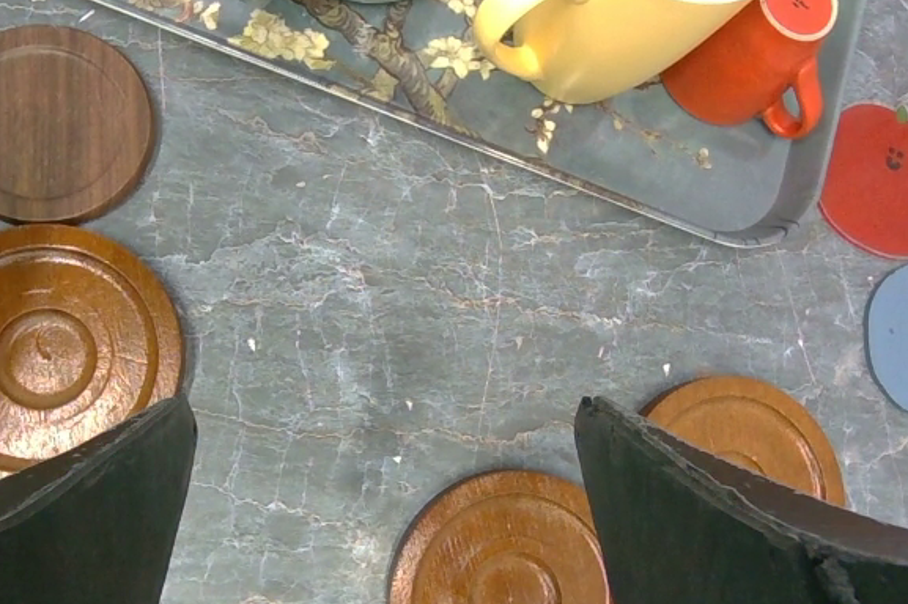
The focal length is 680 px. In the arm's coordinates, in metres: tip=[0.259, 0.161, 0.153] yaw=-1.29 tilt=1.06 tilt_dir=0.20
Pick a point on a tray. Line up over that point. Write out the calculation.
Tray: pixel (719, 181)
Spot straight below the gripper: (340, 428)
Error right in the image ≈ 0.183 m
Error up in the image ≈ 0.120 m
Image right, in the arm's axes = (cos(yaw), sin(yaw)) = (cos(-1.29), sin(-1.29)) = (0.277, -0.961)
Image up, in the arm's axes = (-sin(yaw), cos(yaw)) = (0.961, 0.277)
Move = error right · image right + error up · image up = 0.183 · (0.277, -0.961) + 0.120 · (0.961, 0.277) = (0.166, -0.143) m
New position = tip + move = (0.259, 0.161) + (0.166, -0.143) = (0.425, 0.018) m
Distance to move = √(0.166² + (-0.143)²) = 0.219 m
Lined up to begin with (within 0.02 m)? 0.219 ≥ 0.02, so no
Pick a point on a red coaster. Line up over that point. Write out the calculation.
Red coaster: pixel (891, 183)
Spot straight below the gripper: (340, 428)
Error right in the image ≈ 0.282 m
Error up in the image ≈ 0.126 m
Image right, in the arm's axes = (cos(yaw), sin(yaw)) = (cos(-1.29), sin(-1.29)) = (0.277, -0.961)
Image up, in the arm's axes = (-sin(yaw), cos(yaw)) = (0.961, 0.277)
Move = error right · image right + error up · image up = 0.282 · (0.277, -0.961) + 0.126 · (0.961, 0.277) = (0.199, -0.236) m
New position = tip + move = (0.259, 0.161) + (0.199, -0.236) = (0.458, -0.075) m
Distance to move = √(0.199² + (-0.236)²) = 0.309 m
Lined up to begin with (within 0.02 m)? 0.309 ≥ 0.02, so no
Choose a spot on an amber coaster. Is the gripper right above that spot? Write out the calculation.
Amber coaster: pixel (43, 354)
Spot straight below the gripper: (340, 428)
Error right in the image ≈ -0.121 m
Error up in the image ≈ 0.029 m
Image right, in the arm's axes = (cos(yaw), sin(yaw)) = (cos(-1.29), sin(-1.29)) = (0.277, -0.961)
Image up, in the arm's axes = (-sin(yaw), cos(yaw)) = (0.961, 0.277)
Move = error right · image right + error up · image up = -0.121 · (0.277, -0.961) + 0.029 · (0.961, 0.277) = (-0.006, 0.124) m
New position = tip + move = (0.259, 0.161) + (-0.006, 0.124) = (0.253, 0.285) m
Distance to move = √((-0.006)² + 0.124²) = 0.124 m
Lined up (within 0.02 m)? 0.124 ≥ 0.02, so no
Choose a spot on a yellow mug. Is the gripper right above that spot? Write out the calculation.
Yellow mug: pixel (608, 13)
Spot straight below the gripper: (340, 428)
Error right in the image ≈ 0.087 m
Error up in the image ≈ 0.143 m
Image right, in the arm's axes = (cos(yaw), sin(yaw)) = (cos(-1.29), sin(-1.29)) = (0.277, -0.961)
Image up, in the arm's axes = (-sin(yaw), cos(yaw)) = (0.961, 0.277)
Move = error right · image right + error up · image up = 0.087 · (0.277, -0.961) + 0.143 · (0.961, 0.277) = (0.162, -0.044) m
New position = tip + move = (0.259, 0.161) + (0.162, -0.044) = (0.421, 0.117) m
Distance to move = √(0.162² + (-0.044)²) = 0.168 m
Lined up (within 0.02 m)? 0.168 ≥ 0.02, so no
